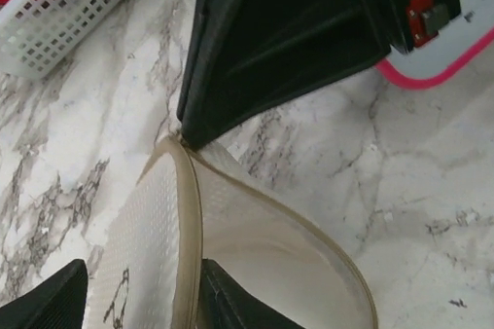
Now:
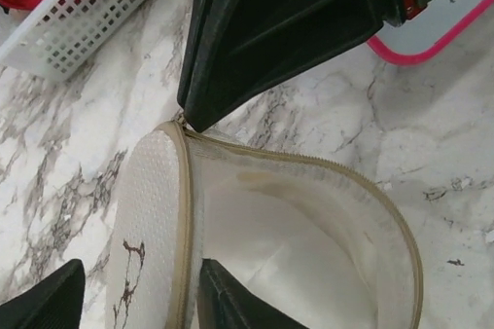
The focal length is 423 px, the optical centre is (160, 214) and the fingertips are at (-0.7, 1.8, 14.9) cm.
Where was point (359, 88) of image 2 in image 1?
[360, 105]
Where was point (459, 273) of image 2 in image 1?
[461, 314]
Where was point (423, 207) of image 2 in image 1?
[425, 241]
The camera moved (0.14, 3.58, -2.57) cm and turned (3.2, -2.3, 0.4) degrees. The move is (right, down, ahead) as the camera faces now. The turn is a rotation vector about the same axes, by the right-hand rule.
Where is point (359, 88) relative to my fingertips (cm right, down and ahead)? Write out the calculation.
In image 1: (360, 105)
Lens distortion: small
Without the rotation = (360, 105) rotated by (-3.2, 2.3, -0.4) degrees = (378, 127)
Disparity in y = 127 - 88 = 39 px
Pixels from centre = 127 - 214 = -87 px
Depth = (focal length · move down - pixels from centre · move ahead) / disparity = (423 · 3.58 - (-87) · (-2.57)) / 39 = (1514.34 - 223.59) / 39 = 1290.75 / 39 = 33.1 cm
Right of the camera ≈ 15.7 cm
Down from the camera ≈ -10.0 cm
Offset = (right, down, depth) - fingertips = (15.7, -10.0, 33.1) - (-0.7, 1.8, 14.9) = (16.4, -11.8, 18.2) cm
Is that point where the fingertips would close? no
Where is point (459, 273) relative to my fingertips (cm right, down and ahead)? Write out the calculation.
In image 1: (461, 314)
Lens distortion: small
Without the rotation = (461, 314) rotated by (-3.2, 2.3, -0.4) degrees = (493, 341)
Disparity in y = 341 - 273 = 68 px
Pixels from centre = 341 - 214 = 127 px
Depth = (focal length · move down - pixels from centre · move ahead) / disparity = (423 · 3.58 - 127 · (-2.57)) / 68 = (1514.34 - (-326.39)) / 68 = 1840.73 / 68 = 27.1 cm
Right of the camera ≈ 19.4 cm
Down from the camera ≈ 3.8 cm
Offset = (right, down, depth) - fingertips = (19.4, 3.8, 27.1) - (-0.7, 1.8, 14.9) = (20.1, 2.0, 12.2) cm
Is that point where the fingertips would close? no
